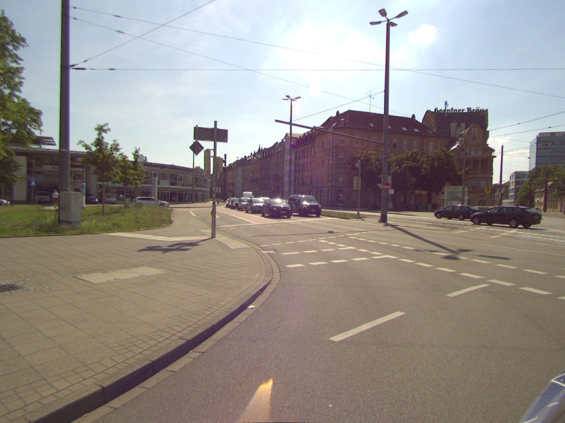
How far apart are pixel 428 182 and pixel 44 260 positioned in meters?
66.4

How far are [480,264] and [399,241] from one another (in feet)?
15.7

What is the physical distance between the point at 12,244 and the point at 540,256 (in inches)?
577

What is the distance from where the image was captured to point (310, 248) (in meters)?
11.3

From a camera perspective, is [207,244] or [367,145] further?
[367,145]

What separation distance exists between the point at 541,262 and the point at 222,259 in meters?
8.10

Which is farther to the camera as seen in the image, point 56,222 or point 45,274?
point 56,222

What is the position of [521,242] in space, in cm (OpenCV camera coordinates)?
(911, 114, 1340)

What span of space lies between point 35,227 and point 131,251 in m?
5.45

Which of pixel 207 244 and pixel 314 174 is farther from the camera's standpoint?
pixel 314 174

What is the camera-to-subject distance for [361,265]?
846 cm

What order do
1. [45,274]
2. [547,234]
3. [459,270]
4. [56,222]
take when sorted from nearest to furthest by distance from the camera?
1. [45,274]
2. [459,270]
3. [56,222]
4. [547,234]

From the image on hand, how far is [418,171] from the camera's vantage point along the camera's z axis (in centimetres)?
7411

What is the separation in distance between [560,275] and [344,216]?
67.2 ft

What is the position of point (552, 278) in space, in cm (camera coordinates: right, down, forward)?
(545, 130, 710)

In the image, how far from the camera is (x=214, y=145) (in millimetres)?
13788

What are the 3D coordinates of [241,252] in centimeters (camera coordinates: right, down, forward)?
(-121, 115, 1032)

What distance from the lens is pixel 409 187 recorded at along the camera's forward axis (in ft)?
210

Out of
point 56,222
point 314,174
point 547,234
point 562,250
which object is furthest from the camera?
point 314,174

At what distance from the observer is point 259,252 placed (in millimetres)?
10335

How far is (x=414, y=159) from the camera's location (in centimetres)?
6181

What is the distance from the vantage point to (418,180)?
218 ft

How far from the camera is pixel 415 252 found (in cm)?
1049
